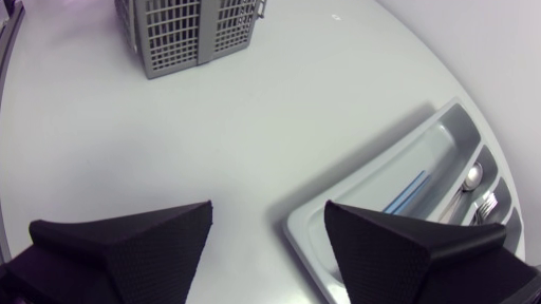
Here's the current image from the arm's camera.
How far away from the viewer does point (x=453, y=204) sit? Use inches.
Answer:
10.5 in
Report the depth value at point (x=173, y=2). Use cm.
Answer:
17.8 cm
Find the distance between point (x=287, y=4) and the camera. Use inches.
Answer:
15.5 in
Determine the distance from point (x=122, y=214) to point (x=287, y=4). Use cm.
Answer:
43.2 cm
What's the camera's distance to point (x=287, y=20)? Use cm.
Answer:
36.5 cm
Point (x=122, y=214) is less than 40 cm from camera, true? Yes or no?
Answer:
yes
